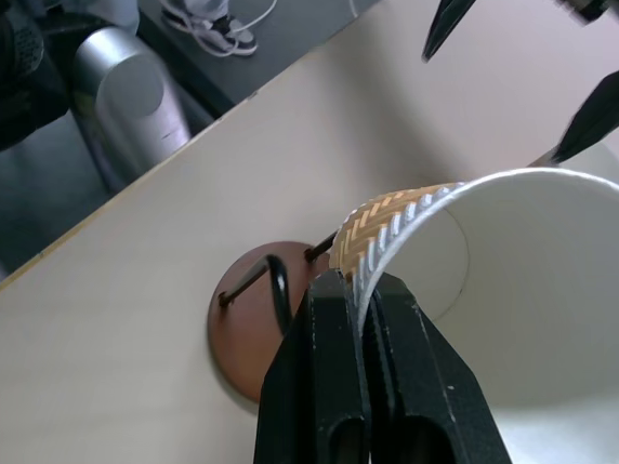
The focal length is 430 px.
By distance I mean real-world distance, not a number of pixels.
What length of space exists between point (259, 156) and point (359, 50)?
0.14 meters

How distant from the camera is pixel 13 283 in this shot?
0.23 metres

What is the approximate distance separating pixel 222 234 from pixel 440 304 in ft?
0.53

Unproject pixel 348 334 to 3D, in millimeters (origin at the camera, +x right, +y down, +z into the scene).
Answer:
(6, 16, 66)

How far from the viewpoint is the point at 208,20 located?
4.015 feet

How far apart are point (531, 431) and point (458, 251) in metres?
0.06

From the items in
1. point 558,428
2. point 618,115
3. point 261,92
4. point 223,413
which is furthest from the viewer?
point 261,92

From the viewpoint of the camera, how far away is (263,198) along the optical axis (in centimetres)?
28.9

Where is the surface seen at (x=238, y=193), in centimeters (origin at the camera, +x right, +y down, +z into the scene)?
(-4.7, -2.6, 28.4)

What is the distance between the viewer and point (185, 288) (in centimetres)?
25.7

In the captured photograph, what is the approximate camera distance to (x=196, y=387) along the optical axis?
0.803 ft

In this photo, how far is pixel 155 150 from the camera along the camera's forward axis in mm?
446

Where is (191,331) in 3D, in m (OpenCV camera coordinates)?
(-0.070, 0.059, 0.252)

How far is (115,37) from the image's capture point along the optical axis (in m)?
0.40

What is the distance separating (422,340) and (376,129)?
0.29 metres

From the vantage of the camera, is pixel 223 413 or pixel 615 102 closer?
pixel 615 102

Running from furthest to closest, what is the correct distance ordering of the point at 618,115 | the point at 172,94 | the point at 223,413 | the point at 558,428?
the point at 172,94
the point at 223,413
the point at 618,115
the point at 558,428

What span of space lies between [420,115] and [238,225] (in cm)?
18.7

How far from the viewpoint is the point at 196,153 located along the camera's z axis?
0.922 ft

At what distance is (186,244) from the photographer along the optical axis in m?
0.26

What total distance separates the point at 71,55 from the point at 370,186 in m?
0.30

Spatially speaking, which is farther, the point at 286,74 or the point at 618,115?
the point at 286,74
